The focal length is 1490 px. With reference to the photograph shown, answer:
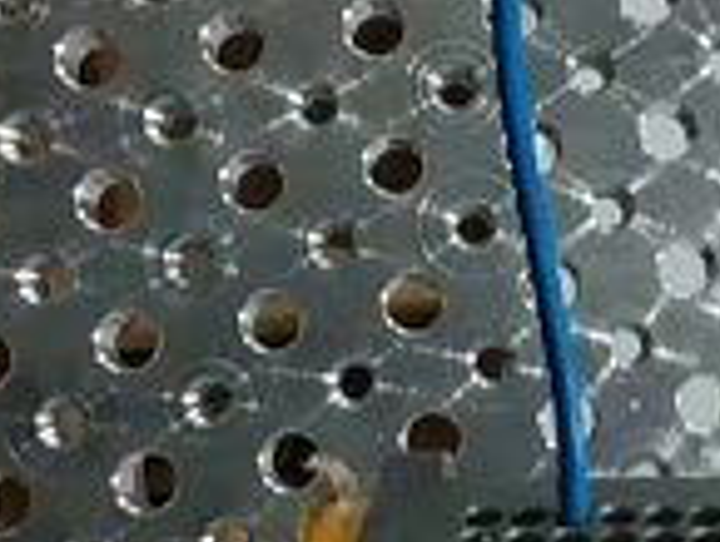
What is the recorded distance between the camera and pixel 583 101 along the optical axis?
0.215 metres

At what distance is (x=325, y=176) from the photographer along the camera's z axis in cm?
21.7

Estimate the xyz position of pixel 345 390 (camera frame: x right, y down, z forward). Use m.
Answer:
(-0.002, 0.017, 0.215)

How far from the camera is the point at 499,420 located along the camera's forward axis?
0.212 metres

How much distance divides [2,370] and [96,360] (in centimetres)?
1.3

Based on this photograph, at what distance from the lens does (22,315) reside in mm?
218

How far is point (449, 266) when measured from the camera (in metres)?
0.214

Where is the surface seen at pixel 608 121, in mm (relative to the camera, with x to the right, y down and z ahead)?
(36, -22, 214)

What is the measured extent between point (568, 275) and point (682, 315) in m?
0.018

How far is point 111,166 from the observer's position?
0.720ft

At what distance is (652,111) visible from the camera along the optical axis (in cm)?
21.4

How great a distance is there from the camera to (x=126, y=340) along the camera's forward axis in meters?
0.220

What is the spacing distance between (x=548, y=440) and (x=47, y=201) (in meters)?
0.078

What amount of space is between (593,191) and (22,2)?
0.276ft

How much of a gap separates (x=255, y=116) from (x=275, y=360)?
0.035 meters

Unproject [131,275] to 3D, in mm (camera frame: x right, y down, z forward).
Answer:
(-32, 1, 218)

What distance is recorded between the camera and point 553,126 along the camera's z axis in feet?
0.705

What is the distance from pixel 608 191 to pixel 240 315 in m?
0.055
